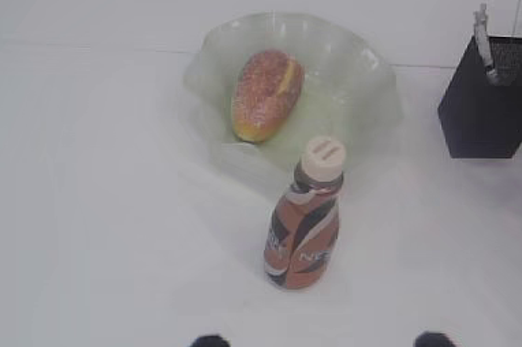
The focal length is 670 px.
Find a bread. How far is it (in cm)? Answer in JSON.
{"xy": [271, 78], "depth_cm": 65.9}
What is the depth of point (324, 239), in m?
0.54
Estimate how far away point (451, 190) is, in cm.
69.4
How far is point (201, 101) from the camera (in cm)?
65.7
